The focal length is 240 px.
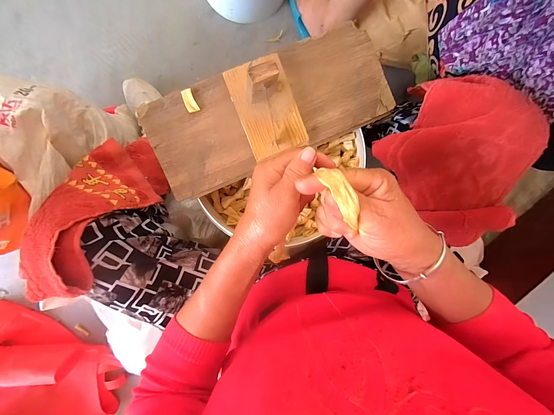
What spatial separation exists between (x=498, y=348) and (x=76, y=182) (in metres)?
0.590

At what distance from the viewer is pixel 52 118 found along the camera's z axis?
0.384 metres

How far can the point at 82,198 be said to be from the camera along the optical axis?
353 millimetres

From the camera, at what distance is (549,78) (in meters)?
0.324

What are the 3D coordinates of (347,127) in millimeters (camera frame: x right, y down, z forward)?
(116, -132, 403)

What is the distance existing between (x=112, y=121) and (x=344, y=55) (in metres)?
0.478

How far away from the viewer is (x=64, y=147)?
1.343ft

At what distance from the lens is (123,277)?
1.164 ft

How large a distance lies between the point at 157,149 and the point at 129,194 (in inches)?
3.69

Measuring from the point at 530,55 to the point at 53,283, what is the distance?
695 mm

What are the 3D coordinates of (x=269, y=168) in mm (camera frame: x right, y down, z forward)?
(-8, -39, 241)

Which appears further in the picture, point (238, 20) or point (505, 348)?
point (238, 20)

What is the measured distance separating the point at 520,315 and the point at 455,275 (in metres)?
0.102

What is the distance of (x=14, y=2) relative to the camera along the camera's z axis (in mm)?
671

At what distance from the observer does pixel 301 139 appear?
14.98 inches

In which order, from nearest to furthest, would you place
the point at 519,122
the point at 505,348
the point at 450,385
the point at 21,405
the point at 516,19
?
the point at 450,385 < the point at 505,348 < the point at 519,122 < the point at 516,19 < the point at 21,405

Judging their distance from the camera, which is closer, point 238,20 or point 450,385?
point 450,385

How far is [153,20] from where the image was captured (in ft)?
2.290

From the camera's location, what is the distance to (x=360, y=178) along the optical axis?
8.34 inches

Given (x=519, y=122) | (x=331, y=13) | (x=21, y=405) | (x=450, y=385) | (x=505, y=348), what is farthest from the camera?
(x=21, y=405)

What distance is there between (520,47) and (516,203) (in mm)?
668

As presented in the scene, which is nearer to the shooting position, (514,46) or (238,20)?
(514,46)

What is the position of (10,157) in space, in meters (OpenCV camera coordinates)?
(-0.402, -0.075, 0.370)
